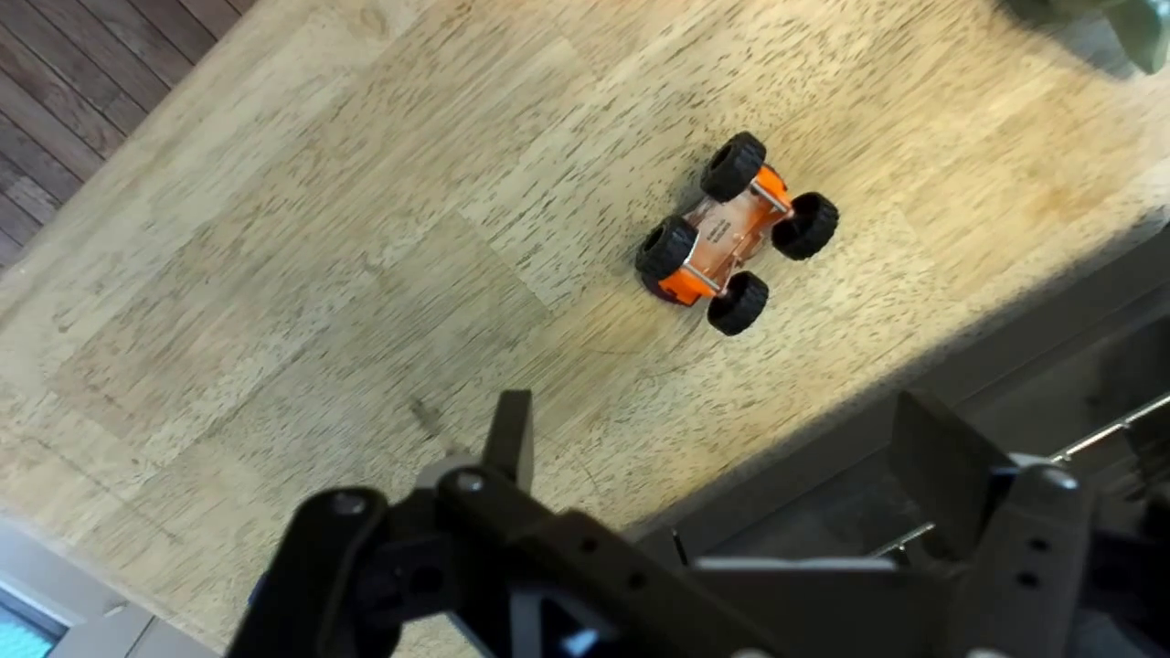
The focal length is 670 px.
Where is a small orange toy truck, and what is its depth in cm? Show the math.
Pixel: (700, 245)
Edge pixels: (681, 303), (784, 183)
Span in pixels = √((784 - 681)² + (303 - 183)²) = 158 px
Physical span ≈ 6.8 cm
Distance from the camera = focal length × physical span / span in pixels = 670 × 6.8 / 158 = 28.8 cm
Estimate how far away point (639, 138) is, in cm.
28.6
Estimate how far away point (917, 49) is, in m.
0.279
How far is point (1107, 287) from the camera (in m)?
0.316
